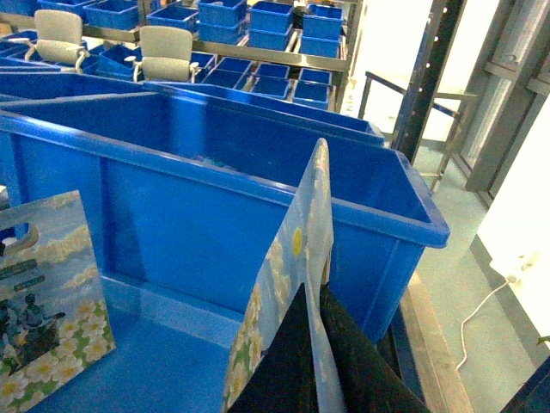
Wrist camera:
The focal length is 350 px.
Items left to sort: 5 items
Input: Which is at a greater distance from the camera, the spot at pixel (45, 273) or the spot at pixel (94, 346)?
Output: the spot at pixel (94, 346)
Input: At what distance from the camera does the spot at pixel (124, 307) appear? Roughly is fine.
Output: 38 cm
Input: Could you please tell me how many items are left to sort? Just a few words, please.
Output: 5 items
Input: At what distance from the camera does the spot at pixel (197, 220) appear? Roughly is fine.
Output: 33 cm
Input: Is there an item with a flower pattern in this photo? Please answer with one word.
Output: Yes
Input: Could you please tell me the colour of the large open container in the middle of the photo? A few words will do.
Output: Bright blue
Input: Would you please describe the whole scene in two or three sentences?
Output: A large blue container with raised sides fills much of the view, with pale pointed shapes and dark parts in front of it near the bottom centre. A flat item with a flower pattern is at the left edge. More blue containers and some cream-coloured objects are in the background, with pale walls on the right.
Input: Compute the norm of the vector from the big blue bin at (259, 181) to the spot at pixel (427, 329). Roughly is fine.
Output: 27 cm
